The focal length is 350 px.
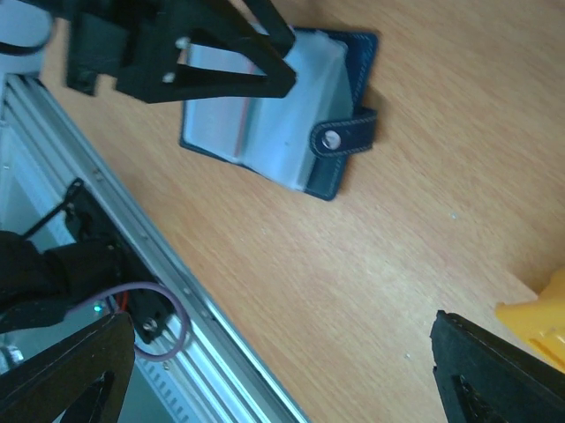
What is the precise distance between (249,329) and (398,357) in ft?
0.422

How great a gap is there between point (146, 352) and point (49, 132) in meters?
0.302

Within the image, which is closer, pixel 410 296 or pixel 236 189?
pixel 410 296

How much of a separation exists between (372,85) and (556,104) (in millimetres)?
92

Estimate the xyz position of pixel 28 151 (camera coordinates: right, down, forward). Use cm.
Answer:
(-34.8, -8.0, 47.6)

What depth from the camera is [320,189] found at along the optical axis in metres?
0.227

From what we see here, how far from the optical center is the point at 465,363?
77mm

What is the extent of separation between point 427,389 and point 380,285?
0.074 meters

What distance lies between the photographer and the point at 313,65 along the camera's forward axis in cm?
20.8

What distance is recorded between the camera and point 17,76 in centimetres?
47.9

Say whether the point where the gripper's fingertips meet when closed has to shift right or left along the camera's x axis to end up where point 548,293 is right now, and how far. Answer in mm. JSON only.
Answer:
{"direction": "right", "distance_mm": 112}

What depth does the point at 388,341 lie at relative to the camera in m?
0.232

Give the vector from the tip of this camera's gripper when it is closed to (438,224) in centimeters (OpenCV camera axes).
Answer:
(9.2, -2.5, 10.7)

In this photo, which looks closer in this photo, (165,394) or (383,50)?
(383,50)

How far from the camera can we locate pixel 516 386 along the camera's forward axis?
61 millimetres

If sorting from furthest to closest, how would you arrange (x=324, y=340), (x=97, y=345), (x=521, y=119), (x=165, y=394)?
(x=165, y=394) → (x=324, y=340) → (x=521, y=119) → (x=97, y=345)

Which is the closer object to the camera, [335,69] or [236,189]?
[335,69]

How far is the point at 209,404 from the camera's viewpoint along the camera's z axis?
35.0 centimetres

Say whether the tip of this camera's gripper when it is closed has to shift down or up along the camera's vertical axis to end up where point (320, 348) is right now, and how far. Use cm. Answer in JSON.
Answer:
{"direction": "down", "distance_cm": 7.3}

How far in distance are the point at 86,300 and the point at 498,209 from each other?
0.364 metres

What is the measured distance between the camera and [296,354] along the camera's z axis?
0.918ft

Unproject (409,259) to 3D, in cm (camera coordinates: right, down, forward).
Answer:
(8.0, 3.1, 21.6)

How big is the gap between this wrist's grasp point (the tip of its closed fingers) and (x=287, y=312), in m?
0.188

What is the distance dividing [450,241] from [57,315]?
343 millimetres

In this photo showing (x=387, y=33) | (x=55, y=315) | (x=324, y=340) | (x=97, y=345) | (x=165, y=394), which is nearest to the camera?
(x=97, y=345)

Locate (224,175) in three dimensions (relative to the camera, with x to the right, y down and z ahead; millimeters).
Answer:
(-46, -28, 288)

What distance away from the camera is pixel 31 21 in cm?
44.1
